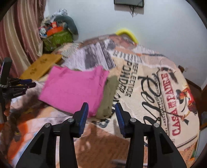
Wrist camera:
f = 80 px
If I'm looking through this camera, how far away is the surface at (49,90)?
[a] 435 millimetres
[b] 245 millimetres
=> b
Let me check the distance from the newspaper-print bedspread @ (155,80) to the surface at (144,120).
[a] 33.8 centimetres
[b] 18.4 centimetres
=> b
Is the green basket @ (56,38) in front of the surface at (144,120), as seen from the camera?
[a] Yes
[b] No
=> b
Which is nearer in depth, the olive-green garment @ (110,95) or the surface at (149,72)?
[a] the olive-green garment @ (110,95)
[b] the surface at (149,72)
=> a
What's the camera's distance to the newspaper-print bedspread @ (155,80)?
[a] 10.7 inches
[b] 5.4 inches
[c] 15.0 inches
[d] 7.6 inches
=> a
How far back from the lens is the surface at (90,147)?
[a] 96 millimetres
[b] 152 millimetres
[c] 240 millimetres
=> b
